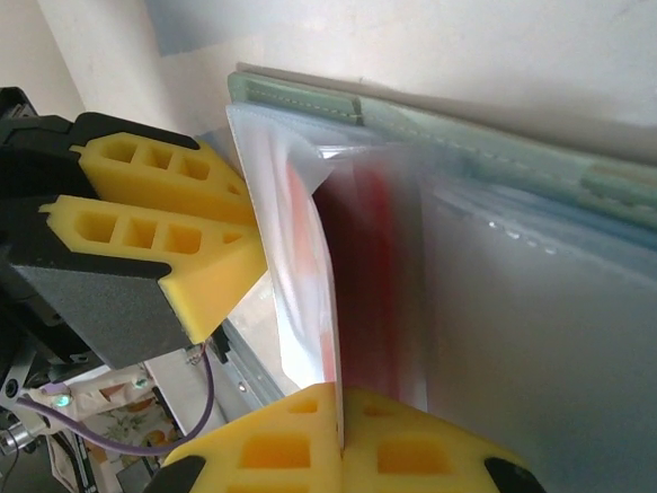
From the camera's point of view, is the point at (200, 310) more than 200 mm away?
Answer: Nope.
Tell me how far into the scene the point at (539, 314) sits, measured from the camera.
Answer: 67 mm.
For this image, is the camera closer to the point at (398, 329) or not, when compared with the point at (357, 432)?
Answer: Nope.
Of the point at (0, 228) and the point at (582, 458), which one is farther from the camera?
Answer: The point at (0, 228).
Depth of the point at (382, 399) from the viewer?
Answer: 82 mm.
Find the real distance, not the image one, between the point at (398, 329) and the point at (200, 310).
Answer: 64 mm.
